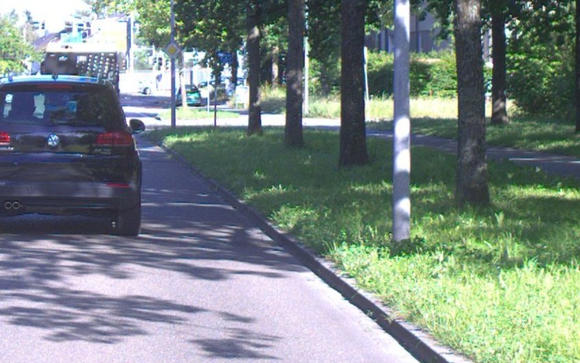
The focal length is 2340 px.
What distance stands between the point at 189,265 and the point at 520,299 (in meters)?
6.90

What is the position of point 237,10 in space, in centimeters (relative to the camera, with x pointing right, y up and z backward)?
(-141, 460, -6371)

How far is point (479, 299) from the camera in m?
16.1

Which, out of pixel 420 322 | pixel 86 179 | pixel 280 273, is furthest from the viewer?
pixel 86 179

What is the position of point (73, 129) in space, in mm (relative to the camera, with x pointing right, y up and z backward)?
(-2145, 507, -23143)

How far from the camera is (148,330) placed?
1547 centimetres

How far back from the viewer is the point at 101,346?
1438 cm

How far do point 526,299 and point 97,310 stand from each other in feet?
10.0

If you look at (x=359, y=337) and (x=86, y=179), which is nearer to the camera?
(x=359, y=337)

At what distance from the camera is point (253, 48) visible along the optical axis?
6456 centimetres

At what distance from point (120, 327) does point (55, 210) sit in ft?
25.1

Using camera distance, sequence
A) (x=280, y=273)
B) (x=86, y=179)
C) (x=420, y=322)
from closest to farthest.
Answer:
1. (x=420, y=322)
2. (x=280, y=273)
3. (x=86, y=179)

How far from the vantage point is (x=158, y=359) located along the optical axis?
13.7 metres

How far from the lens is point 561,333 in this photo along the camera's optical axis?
13.0 metres

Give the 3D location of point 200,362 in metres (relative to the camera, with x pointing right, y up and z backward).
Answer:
(-0.52, -1.04, -13.66)

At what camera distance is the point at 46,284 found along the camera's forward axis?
19.0m

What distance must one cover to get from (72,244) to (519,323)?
10.3 meters

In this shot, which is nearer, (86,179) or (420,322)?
(420,322)

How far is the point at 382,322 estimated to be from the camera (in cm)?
1640

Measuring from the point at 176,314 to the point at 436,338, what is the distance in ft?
9.74

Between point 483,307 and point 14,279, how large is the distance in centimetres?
566

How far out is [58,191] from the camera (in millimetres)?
22795
